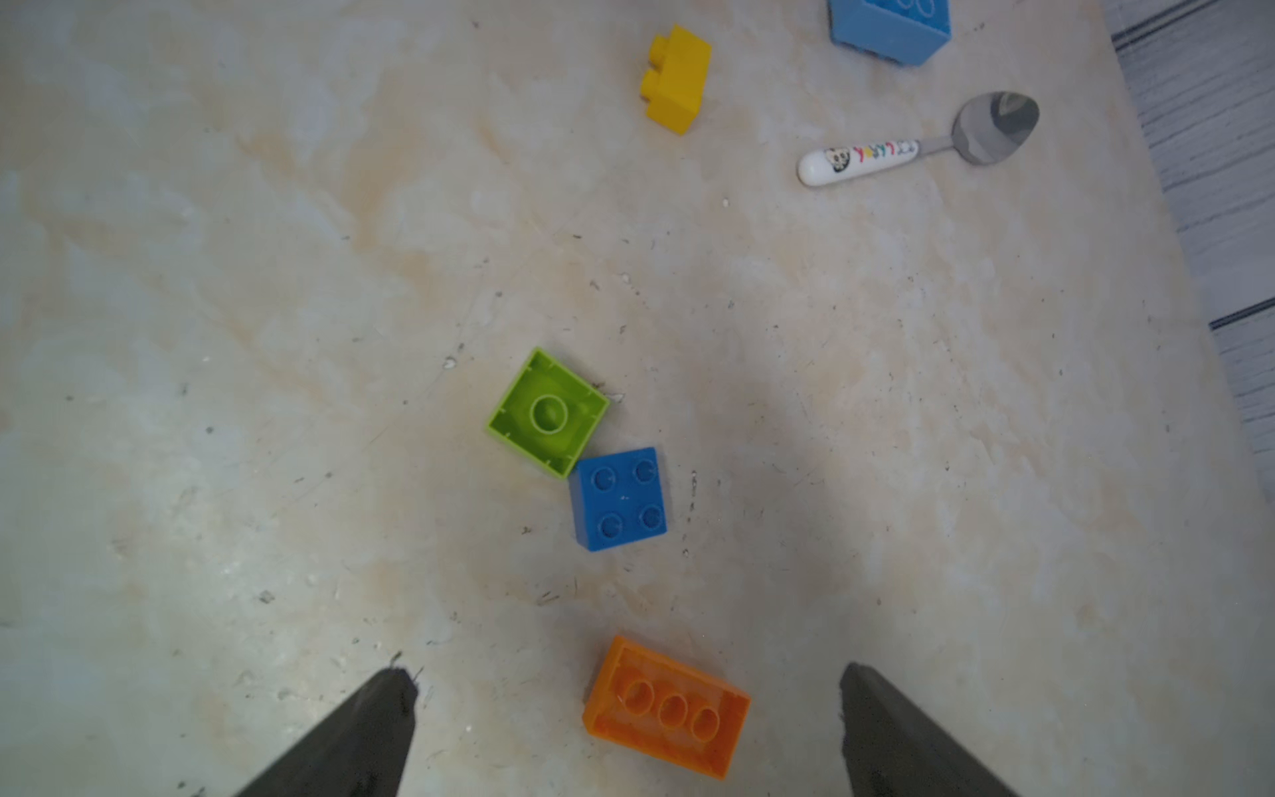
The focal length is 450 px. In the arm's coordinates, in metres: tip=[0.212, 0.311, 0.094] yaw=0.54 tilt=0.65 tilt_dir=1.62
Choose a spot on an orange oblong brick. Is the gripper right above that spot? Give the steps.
Orange oblong brick: pixel (665, 708)
Spot straight below the gripper: (559, 586)
Offset right in the picture: about 0.041 m
Offset up in the picture: about -0.044 m
Picture right, in the arm's axes = (cos(yaw), sin(yaw)) = (cos(0.54), sin(0.54)) = (0.858, 0.514)
Picture up, in the arm's axes = (-sin(yaw), cos(yaw)) = (-0.514, 0.858)
Move = offset right * picture right + offset up * picture up = 0.041 * (0.858, 0.514) + (-0.044) * (-0.514, 0.858) = (0.058, -0.017) m
Target = tip + move = (0.212, 0.311) + (0.058, -0.017) = (0.270, 0.294) m
Distance to move = sqrt(0.058^2 + (-0.017)^2) = 0.060 m
Lined up (within 0.02 m)? 0.060 >= 0.02, so no
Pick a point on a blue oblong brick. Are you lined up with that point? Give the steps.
Blue oblong brick: pixel (890, 27)
Spot straight below the gripper: (559, 586)
Offset right in the picture: about 0.160 m
Offset up in the picture: about 0.251 m
Picture right, in the arm's axes = (cos(yaw), sin(yaw)) = (cos(0.54), sin(0.54)) = (0.858, 0.514)
Picture up, in the arm's axes = (-sin(yaw), cos(yaw)) = (-0.514, 0.858)
Move = offset right * picture right + offset up * picture up = 0.160 * (0.858, 0.514) + 0.251 * (-0.514, 0.858) = (0.008, 0.298) m
Target = tip + move = (0.212, 0.311) + (0.008, 0.298) = (0.220, 0.609) m
Distance to move = sqrt(0.008^2 + 0.298^2) = 0.298 m
Lined up (within 0.02 m)? 0.298 >= 0.02, so no
